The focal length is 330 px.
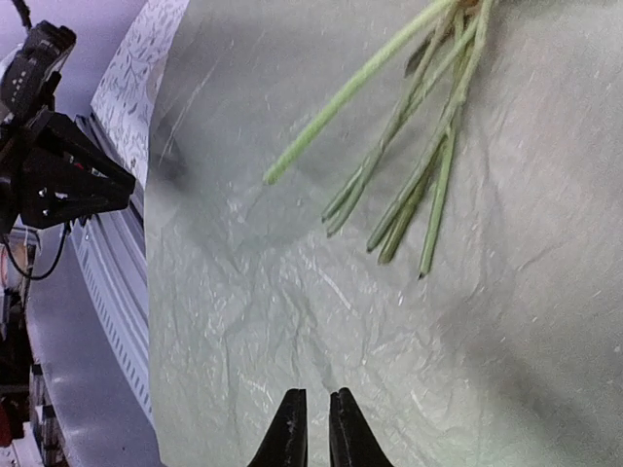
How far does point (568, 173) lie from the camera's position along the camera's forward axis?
0.125 metres

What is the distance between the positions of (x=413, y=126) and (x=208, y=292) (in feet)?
0.585

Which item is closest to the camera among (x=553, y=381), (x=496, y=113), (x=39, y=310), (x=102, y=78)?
(x=553, y=381)

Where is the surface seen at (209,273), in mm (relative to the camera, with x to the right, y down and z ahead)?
(-76, 31, 235)

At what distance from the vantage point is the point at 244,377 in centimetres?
20.5

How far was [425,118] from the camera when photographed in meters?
0.168

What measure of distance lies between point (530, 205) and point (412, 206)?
0.198 feet

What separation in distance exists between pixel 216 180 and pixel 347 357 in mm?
155

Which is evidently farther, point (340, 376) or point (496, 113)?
point (340, 376)

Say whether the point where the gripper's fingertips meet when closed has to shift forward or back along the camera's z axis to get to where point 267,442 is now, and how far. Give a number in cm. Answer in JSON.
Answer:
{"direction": "back", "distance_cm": 2.9}

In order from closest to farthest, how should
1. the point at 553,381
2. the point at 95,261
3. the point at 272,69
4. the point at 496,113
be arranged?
the point at 553,381 → the point at 496,113 → the point at 272,69 → the point at 95,261

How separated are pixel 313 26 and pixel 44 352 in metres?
0.746

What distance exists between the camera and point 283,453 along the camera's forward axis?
0.060m

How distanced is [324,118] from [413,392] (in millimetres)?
149

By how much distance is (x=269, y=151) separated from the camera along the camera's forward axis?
0.721 ft

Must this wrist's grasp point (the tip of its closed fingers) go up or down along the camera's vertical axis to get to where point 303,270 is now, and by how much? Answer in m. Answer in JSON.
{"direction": "up", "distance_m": 0.029}

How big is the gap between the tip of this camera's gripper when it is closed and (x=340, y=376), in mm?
86

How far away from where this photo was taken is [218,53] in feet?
0.842

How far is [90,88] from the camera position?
1.734ft

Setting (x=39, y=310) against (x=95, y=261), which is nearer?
(x=95, y=261)

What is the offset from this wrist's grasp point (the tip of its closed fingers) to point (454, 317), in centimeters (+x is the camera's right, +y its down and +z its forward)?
(6.7, -1.0, 5.4)

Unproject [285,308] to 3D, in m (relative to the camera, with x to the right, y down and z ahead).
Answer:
(-0.017, 0.047, 0.198)

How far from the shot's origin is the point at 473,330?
0.463ft

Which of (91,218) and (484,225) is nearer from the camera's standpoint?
(484,225)

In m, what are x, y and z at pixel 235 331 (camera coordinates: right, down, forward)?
(-0.053, 0.069, 0.216)

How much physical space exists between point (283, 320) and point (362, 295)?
5.4 centimetres

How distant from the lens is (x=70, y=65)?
18.65 inches
